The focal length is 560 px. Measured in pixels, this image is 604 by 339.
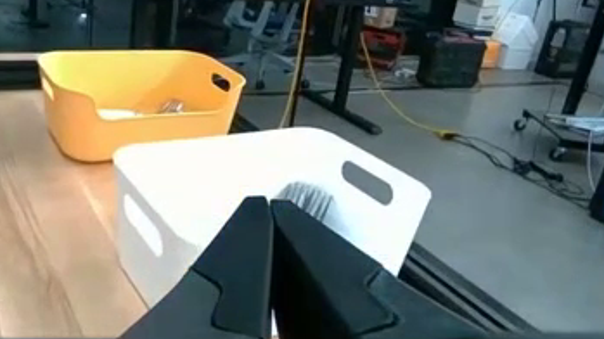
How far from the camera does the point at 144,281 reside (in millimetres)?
350

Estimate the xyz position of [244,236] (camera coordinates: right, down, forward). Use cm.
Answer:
(-0.9, 1.0, 8.6)

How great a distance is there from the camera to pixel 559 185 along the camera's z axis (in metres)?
3.080

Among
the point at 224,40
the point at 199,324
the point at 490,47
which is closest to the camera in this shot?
the point at 199,324

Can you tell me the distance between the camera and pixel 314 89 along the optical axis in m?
3.672

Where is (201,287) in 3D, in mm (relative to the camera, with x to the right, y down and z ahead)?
(-12, 14, 69)

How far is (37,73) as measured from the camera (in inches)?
27.79

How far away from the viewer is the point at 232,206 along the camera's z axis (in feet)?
1.516

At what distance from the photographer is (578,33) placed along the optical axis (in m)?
5.517

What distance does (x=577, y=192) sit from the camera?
300.5cm

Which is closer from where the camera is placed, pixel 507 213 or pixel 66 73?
pixel 66 73

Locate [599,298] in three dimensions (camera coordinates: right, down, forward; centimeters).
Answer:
(102.2, 44.3, 216.2)

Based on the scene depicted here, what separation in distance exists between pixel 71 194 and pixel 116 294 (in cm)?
14.4

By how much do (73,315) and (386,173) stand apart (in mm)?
244

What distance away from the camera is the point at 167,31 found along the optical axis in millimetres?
3724

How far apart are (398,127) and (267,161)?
10.219 feet

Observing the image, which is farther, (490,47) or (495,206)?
(490,47)

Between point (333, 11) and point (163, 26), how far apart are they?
1.151 metres

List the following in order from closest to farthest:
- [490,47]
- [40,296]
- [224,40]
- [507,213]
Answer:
[40,296] → [507,213] → [224,40] → [490,47]

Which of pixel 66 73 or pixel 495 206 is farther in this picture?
pixel 495 206

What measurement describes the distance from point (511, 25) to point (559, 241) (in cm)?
345.9

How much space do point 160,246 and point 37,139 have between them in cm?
31.1

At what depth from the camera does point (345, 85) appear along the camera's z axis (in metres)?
3.551
